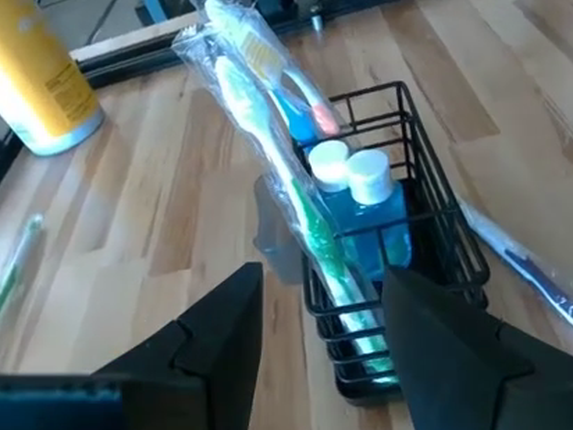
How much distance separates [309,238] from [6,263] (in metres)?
0.389

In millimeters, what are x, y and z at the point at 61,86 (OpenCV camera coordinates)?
(-280, -159, 554)

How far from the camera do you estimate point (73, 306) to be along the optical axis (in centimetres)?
39.7

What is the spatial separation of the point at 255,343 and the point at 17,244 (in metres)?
0.480

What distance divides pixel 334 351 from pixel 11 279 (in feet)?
1.171

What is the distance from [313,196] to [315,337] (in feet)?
0.483

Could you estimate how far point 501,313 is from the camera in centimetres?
28.6

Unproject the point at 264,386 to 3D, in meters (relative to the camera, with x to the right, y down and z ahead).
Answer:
(-0.015, 0.115, 0.302)

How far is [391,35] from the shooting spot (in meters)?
0.567

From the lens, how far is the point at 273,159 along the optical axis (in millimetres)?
192

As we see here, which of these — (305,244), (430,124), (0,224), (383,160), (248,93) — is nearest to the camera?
(248,93)

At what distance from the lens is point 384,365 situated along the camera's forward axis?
0.815 ft

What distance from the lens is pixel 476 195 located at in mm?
352

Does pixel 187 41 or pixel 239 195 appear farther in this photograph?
pixel 239 195

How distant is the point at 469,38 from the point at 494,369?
1.754 ft

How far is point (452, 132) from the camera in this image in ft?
1.339

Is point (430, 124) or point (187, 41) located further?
point (430, 124)

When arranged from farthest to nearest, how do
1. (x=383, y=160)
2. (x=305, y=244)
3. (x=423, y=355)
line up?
(x=383, y=160) > (x=305, y=244) > (x=423, y=355)

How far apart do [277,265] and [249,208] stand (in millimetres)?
175

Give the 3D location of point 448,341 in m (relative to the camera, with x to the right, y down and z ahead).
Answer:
(0.026, 0.020, 0.072)

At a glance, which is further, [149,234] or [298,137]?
[149,234]

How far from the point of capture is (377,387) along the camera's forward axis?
0.262 m

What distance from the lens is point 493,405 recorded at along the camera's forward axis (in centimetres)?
6.1
